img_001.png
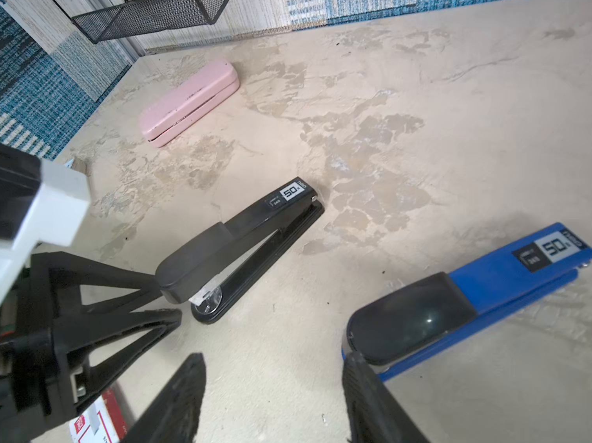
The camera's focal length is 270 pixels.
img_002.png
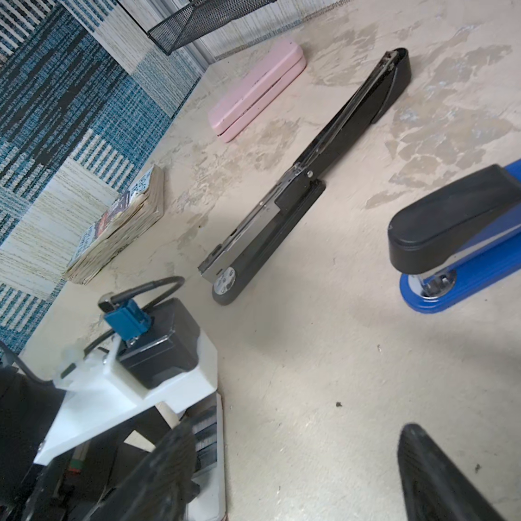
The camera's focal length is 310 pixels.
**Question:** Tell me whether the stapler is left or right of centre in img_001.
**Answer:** Left

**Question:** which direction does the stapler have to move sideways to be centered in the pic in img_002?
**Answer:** Left

